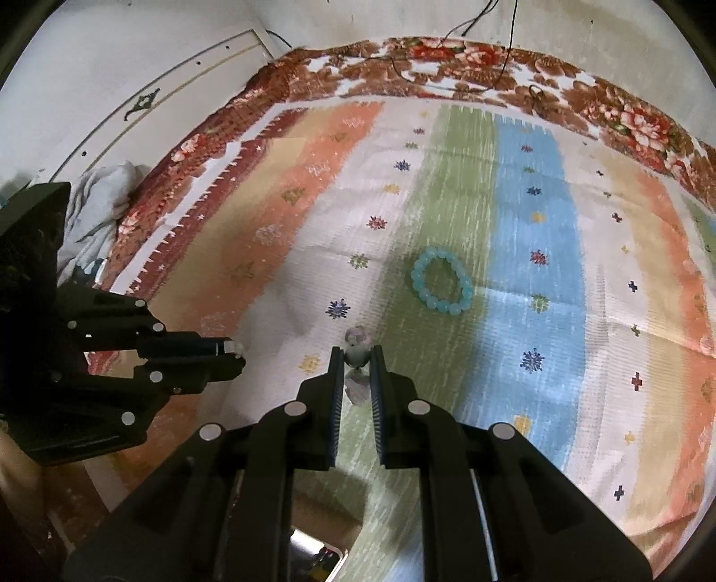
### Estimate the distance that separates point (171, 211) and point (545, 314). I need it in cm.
About 60 centimetres

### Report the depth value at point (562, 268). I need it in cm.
About 24 centimetres

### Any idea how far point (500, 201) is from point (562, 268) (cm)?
About 12 centimetres

